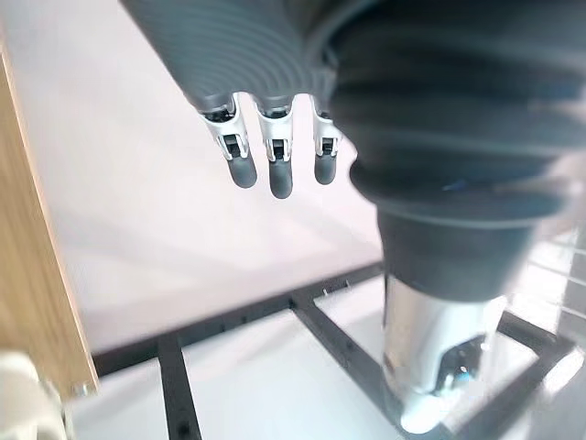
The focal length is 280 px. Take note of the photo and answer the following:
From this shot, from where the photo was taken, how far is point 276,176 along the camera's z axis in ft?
0.547

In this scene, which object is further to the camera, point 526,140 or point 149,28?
point 149,28

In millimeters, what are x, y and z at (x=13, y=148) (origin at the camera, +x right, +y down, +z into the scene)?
(-198, -54, 187)

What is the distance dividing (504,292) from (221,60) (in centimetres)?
8.1

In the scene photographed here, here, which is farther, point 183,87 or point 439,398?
point 183,87

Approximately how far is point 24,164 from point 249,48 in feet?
0.730

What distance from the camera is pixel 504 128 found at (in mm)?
39

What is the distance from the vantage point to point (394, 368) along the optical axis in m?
0.069

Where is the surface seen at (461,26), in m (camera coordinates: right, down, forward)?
(0.020, -0.026, 0.035)

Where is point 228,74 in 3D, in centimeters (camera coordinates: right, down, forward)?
(-2.0, -4.3, 7.7)

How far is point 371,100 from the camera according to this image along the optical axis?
4.4 centimetres

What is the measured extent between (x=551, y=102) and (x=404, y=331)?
0.049 m

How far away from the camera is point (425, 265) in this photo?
52mm

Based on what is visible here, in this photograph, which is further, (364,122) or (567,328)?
(567,328)

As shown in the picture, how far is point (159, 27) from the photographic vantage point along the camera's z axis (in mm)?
60

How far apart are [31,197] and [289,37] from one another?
0.239m

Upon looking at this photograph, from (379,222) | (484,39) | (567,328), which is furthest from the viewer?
(567,328)

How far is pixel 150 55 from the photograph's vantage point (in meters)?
0.271

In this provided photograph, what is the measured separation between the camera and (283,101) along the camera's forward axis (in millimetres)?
91

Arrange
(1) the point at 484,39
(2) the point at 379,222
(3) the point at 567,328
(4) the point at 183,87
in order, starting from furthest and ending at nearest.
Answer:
(3) the point at 567,328
(4) the point at 183,87
(2) the point at 379,222
(1) the point at 484,39

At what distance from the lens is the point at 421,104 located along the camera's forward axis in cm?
4.0
